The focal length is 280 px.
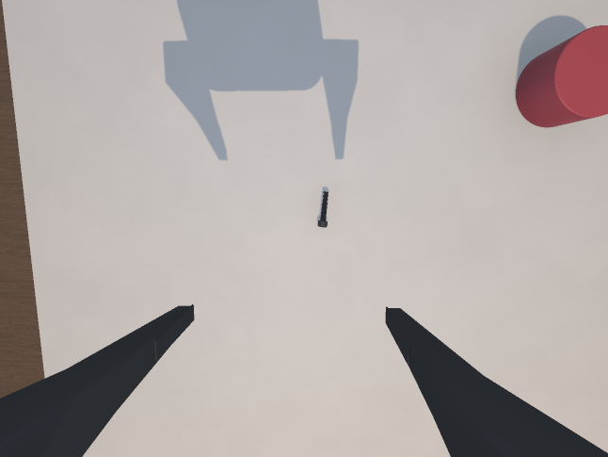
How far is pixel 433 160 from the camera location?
0.22 m

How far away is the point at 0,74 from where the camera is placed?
96.4cm

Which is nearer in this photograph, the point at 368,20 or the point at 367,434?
the point at 368,20

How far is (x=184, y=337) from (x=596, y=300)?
35.5 cm

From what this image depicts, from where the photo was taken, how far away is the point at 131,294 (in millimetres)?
242

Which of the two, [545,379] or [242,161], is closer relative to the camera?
[242,161]

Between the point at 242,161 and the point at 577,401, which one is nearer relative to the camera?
the point at 242,161

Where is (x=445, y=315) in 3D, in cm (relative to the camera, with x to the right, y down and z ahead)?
(12.2, 7.5, 24.2)

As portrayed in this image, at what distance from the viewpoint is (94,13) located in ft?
0.69

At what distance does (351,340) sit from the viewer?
9.71 inches

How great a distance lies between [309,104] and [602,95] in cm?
19.3

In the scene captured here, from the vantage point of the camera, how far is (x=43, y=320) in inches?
9.72

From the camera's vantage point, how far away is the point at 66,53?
0.701 ft

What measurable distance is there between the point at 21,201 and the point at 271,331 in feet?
4.15

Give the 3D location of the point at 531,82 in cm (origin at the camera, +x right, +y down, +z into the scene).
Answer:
(16.1, -10.3, 19.8)

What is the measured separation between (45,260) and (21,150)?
0.290 feet

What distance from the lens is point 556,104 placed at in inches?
7.28

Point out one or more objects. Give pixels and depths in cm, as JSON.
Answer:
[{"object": "cylinder", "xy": [579, 77], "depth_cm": 17.8}, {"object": "bolt", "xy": [324, 211], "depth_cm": 22.4}]
